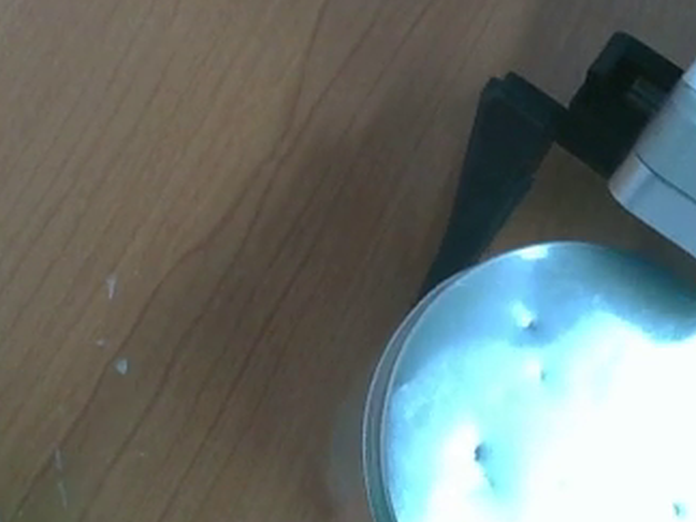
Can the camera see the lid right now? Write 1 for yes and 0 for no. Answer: 1
